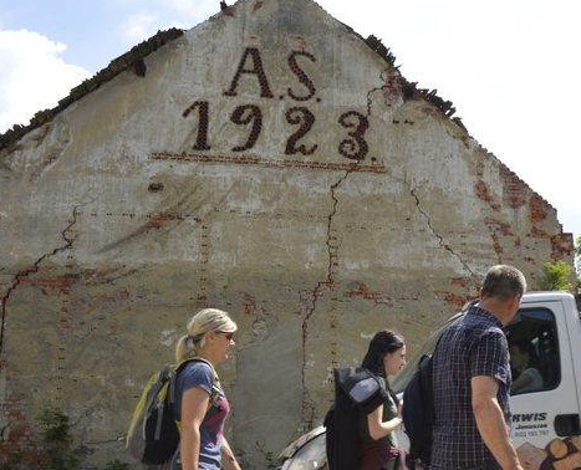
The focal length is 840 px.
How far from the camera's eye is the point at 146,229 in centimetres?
1213

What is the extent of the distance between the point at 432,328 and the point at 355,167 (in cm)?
270

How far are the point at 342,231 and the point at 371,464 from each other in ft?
25.2

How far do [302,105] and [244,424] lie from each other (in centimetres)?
491

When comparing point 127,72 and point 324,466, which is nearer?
point 324,466

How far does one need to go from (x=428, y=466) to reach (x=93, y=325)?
8.02m

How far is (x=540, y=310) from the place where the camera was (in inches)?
237

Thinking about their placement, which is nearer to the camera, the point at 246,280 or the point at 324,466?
the point at 324,466

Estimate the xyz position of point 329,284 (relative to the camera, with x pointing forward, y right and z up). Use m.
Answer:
(12.30, 0.56, -0.72)

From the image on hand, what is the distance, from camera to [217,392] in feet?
13.5

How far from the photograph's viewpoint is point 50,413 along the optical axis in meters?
11.3

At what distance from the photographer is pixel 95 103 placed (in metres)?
12.5

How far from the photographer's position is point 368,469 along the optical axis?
5.00 meters

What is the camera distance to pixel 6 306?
11.6 m

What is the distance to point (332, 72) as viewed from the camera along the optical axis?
43.4ft

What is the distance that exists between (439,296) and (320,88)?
3696 mm

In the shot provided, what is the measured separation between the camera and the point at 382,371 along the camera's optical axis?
524 centimetres

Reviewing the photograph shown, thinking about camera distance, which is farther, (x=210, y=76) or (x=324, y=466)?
(x=210, y=76)

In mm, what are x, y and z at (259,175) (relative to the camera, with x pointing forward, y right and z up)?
(12616, -467, 887)

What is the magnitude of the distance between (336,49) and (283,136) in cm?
174

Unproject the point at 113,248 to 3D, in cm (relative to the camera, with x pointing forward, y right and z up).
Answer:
(1199, -253, -19)
